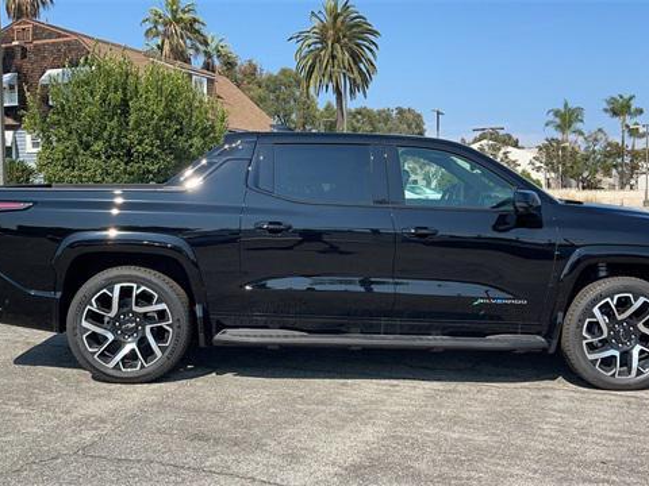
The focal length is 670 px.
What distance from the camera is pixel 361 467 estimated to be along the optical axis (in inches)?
137

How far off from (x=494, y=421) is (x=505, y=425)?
8cm

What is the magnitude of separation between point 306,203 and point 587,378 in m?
2.36

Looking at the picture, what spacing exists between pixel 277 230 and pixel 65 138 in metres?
14.9

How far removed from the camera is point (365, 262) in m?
4.66

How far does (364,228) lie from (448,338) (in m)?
0.98

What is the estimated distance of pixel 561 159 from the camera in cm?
7514

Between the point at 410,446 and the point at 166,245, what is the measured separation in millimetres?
2168

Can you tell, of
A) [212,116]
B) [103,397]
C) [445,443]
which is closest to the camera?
[445,443]

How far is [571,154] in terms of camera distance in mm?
75150

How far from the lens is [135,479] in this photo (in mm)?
3315

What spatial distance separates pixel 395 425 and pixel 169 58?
129ft

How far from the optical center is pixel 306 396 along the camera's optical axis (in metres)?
4.63

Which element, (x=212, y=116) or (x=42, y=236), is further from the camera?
(x=212, y=116)

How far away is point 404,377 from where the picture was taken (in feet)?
16.7

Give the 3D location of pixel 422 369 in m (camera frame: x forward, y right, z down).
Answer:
(5.33, 0.78, 1.01)

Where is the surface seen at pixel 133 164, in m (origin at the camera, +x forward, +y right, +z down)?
(17.87, -5.13, -2.12)

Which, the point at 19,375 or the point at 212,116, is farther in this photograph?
the point at 212,116

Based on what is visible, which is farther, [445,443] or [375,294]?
[375,294]

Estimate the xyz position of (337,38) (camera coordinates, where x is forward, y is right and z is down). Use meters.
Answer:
(39.95, 0.76, -12.24)

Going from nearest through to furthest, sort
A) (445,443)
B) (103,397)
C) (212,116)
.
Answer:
(445,443), (103,397), (212,116)

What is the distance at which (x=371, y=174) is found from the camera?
192 inches

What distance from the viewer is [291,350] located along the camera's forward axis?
19.2ft
